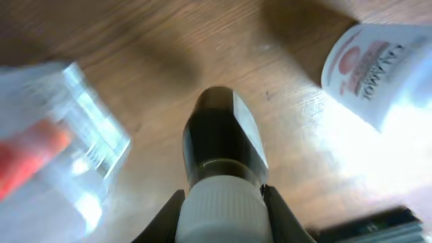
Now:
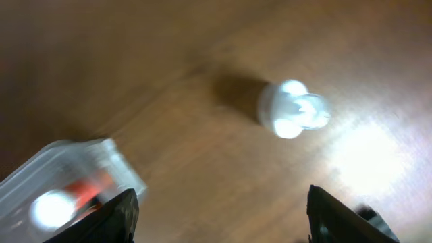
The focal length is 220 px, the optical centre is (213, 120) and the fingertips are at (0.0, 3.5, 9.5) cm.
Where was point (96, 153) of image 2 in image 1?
[51, 92]
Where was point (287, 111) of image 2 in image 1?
out of view
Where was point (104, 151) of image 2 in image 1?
[66, 87]
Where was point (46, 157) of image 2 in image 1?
out of view
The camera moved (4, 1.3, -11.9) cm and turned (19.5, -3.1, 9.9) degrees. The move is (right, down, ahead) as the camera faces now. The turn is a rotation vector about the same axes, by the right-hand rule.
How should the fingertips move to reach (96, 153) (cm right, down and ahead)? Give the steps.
In image 1: (51, 92)
Lens distortion: small
With the camera's turn undone = (51, 92) rotated by (-19.5, 3.1, -9.9) degrees = (67, 195)
Disparity in y = 195 - 153 = 42 px
Pixels from centre = 195 - 120 = 75 px
Depth = (focal length × move down - pixels from centre × move ahead) / disparity = (220 × 1.3 - 75 × (-11.9)) / 42 = (286 - (-892.5)) / 42 = 1178.5 / 42 = 28.1 cm
Right of the camera ≈ -15.1 cm
Down from the camera ≈ 4.2 cm
Offset = (right, down, depth) - fingertips = (-15.1, 4.2, 28.1) - (0.0, 3.5, 9.5) = (-15.1, 0.7, 18.6) cm
Is that point where the fingertips would close? no
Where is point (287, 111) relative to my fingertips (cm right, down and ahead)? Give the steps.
In image 1: out of view, so can't triangulate
Depth by eye ≈ 20.9 cm
Right of the camera = (x - centre x) × depth / focal length = (287 - 213) × 20.9 / 220 = 7.0 cm
Down from the camera = (y - centre y) × depth / focal length = (111 - 120) × 20.9 / 220 = -0.9 cm
Offset = (right, down, depth) - fingertips = (7.0, -0.9, 20.9) - (0.0, 3.5, 9.5) = (7.0, -4.4, 11.4) cm
Is that point where the fingertips would close? no
